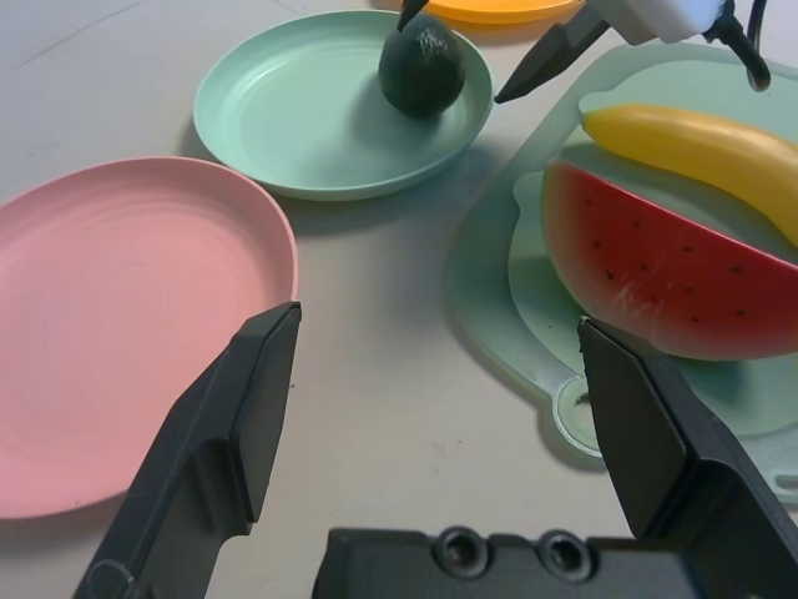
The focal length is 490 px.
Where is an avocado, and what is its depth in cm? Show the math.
Location: (422, 70)
Opposite edges: (389, 101), (455, 35)
Size in pixels = √((455 − 389)² + (101 − 35)²) = 93 px
True size ≈ 5.9 cm
Distance from the camera = focal length × true size ÷ size in pixels = 490 × 5.9 ÷ 93 = 31.1 cm
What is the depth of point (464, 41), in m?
0.348
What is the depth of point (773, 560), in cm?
6.7
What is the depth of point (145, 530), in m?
0.064
